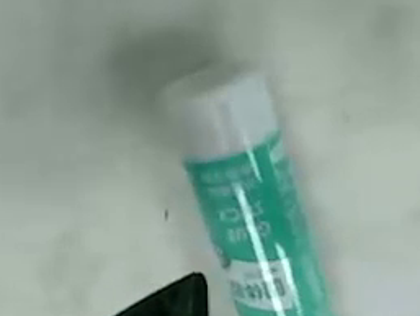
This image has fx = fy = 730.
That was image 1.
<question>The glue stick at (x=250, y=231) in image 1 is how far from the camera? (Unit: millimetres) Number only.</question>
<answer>151</answer>
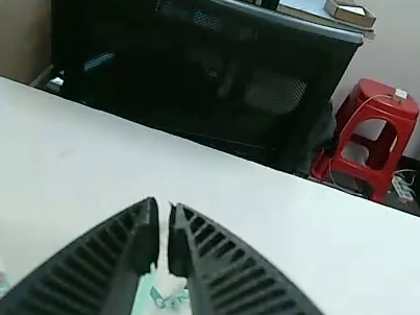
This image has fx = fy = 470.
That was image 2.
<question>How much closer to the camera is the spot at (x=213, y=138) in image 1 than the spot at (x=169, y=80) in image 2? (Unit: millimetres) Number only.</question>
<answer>590</answer>
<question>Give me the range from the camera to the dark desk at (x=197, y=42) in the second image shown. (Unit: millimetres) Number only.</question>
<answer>663</answer>
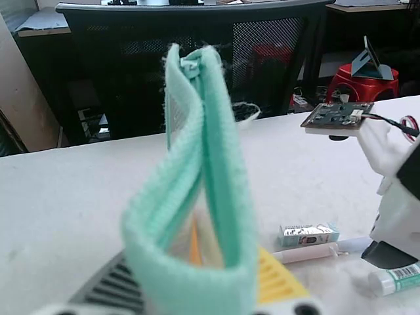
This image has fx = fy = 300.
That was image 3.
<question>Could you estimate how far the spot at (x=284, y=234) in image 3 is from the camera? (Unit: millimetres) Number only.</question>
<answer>300</answer>
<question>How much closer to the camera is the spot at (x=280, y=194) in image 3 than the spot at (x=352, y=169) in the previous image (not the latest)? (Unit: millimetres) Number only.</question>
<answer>1670</answer>
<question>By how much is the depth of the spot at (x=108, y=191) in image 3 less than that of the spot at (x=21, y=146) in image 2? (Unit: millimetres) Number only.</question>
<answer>124</answer>
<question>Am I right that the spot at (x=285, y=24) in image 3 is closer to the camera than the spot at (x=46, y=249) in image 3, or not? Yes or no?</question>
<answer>no</answer>
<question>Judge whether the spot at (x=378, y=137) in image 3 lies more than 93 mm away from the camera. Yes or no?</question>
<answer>yes</answer>
